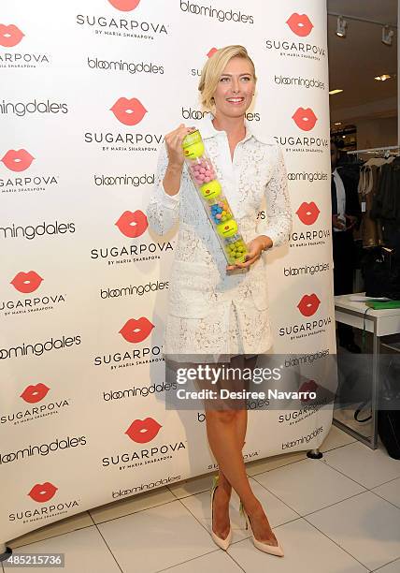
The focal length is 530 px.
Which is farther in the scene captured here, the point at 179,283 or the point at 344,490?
the point at 344,490

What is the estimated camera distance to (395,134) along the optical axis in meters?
9.84

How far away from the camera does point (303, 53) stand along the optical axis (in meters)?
2.35

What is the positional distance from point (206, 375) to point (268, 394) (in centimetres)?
77

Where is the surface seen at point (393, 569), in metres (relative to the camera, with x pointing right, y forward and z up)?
(0.70, 1.90, -1.02)

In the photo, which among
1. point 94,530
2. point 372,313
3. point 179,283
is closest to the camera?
point 179,283

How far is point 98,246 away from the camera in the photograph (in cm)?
206

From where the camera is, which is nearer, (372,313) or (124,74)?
(124,74)

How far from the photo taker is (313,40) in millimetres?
2375

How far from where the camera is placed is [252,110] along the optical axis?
89.4 inches

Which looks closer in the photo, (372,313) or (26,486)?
(26,486)

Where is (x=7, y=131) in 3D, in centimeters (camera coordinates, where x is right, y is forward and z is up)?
(-68, 185, 54)

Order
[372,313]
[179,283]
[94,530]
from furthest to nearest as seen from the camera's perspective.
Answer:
[372,313]
[94,530]
[179,283]

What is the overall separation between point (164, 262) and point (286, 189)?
0.59 meters

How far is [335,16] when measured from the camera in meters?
4.94

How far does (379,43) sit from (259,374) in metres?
4.90

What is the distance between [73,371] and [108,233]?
0.56 m

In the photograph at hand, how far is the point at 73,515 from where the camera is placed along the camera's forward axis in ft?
7.43

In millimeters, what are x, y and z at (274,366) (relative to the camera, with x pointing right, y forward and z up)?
(362, 2562, -389)

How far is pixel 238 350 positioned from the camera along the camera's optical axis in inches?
72.7

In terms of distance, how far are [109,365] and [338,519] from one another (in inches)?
45.5

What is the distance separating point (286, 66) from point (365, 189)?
5.55 ft

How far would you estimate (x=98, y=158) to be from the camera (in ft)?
6.60
